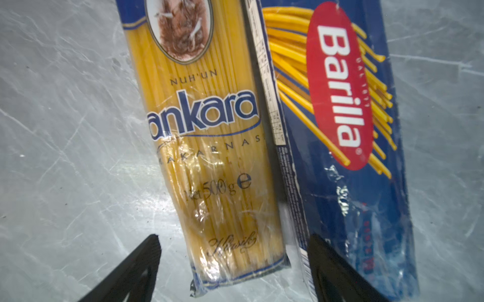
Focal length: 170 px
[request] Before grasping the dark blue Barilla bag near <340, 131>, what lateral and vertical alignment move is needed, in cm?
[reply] 5.5 cm right, then 5.4 cm up
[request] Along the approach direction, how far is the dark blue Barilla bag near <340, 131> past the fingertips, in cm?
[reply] Approx. 2.3 cm
